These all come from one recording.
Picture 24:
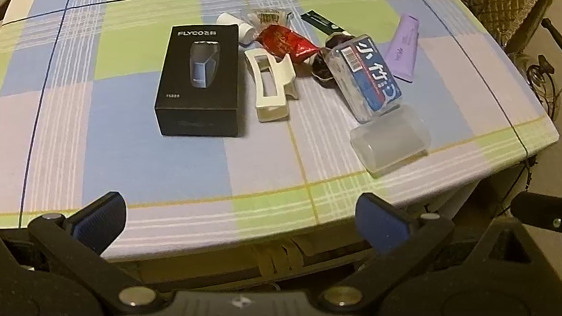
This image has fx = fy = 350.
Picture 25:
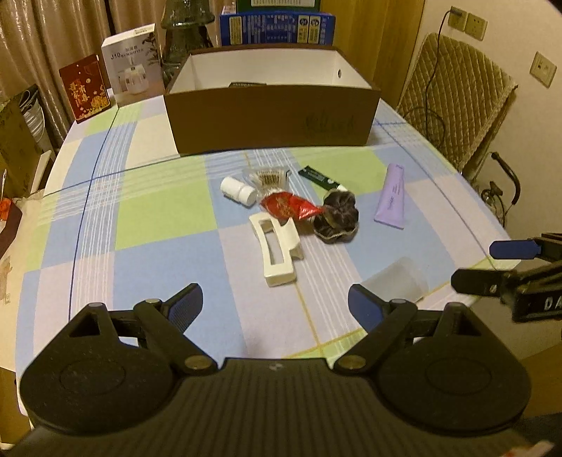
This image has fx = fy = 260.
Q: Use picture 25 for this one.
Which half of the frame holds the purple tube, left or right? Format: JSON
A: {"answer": "right"}
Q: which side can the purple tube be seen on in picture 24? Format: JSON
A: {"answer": "right"}
